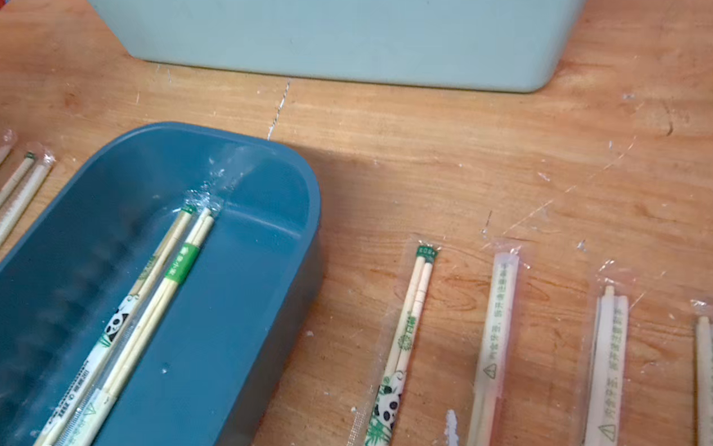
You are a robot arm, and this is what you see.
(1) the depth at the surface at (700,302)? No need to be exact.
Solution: 203 millimetres
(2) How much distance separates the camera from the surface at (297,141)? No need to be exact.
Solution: 308 millimetres
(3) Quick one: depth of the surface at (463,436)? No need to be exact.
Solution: 182 millimetres
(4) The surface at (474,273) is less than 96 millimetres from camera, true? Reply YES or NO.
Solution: NO
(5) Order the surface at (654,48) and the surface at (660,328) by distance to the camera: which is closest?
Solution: the surface at (660,328)
